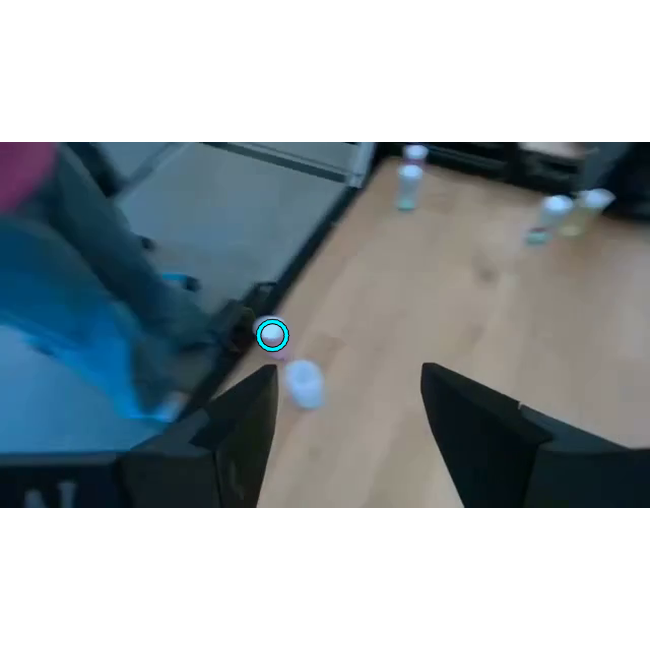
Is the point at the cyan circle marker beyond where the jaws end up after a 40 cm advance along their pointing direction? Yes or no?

no

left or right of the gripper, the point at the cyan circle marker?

left

